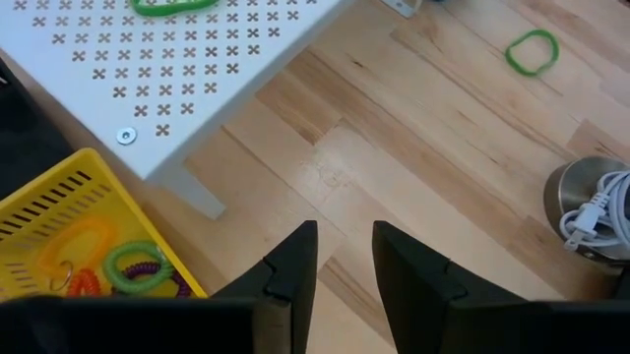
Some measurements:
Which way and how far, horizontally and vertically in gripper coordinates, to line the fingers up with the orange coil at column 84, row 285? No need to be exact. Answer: left: 18 cm / down: 10 cm
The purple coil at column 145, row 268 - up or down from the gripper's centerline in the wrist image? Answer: down
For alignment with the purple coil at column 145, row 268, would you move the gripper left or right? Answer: left
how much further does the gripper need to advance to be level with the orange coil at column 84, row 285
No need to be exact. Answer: approximately 10 cm
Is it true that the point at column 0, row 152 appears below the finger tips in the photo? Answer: no
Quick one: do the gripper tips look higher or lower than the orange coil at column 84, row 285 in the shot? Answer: higher
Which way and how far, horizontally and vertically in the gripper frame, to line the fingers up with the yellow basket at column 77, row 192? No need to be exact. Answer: left: 20 cm / down: 4 cm
